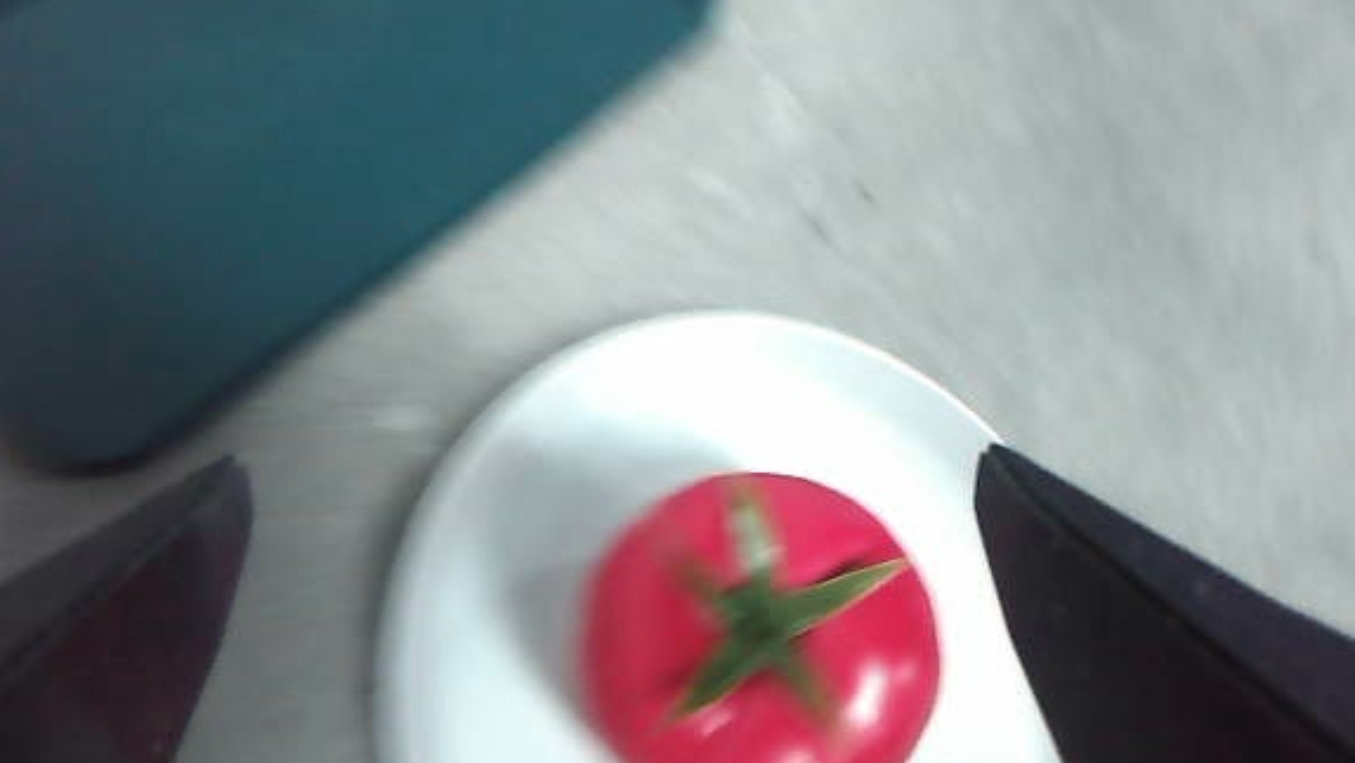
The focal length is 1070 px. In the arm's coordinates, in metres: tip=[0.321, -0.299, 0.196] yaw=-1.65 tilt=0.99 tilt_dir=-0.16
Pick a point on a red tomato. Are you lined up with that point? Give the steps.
Red tomato: pixel (758, 648)
Where the gripper would land if lowered vertically: (544, 755)
Gap right in the image ~ 0.040 m
Gap up in the image ~ 0.010 m
Image right, in the arm's axes = (cos(yaw), sin(yaw)) = (cos(-1.65), sin(-1.65)) = (-0.079, -0.997)
Image up, in the arm's axes = (-sin(yaw), cos(yaw)) = (0.997, -0.079)
Move = gap right * image right + gap up * image up = 0.040 * (-0.079, -0.997) + 0.010 * (0.997, -0.079) = (0.007, -0.041) m
Target = tip + move = (0.321, -0.299) + (0.007, -0.041) = (0.328, -0.340) m
Length of the move = sqrt(0.007**2 + (-0.041)**2) = 0.042 m
Lined up (within 0.02 m)? 0.042 >= 0.02, so no
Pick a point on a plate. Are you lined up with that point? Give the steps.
Plate: pixel (659, 405)
Where the gripper would land if lowered vertically: (544, 755)
Gap right in the image ~ 0.029 m
Gap up in the image ~ 0.089 m
Image right, in the arm's axes = (cos(yaw), sin(yaw)) = (cos(-1.65), sin(-1.65)) = (-0.079, -0.997)
Image up, in the arm's axes = (-sin(yaw), cos(yaw)) = (0.997, -0.079)
Move = gap right * image right + gap up * image up = 0.029 * (-0.079, -0.997) + 0.089 * (0.997, -0.079) = (0.086, -0.036) m
Target = tip + move = (0.321, -0.299) + (0.086, -0.036) = (0.407, -0.335) m
Length of the move = sqrt(0.086**2 + (-0.036)**2) = 0.093 m
Lined up (within 0.02 m)? 0.093 >= 0.02, so no
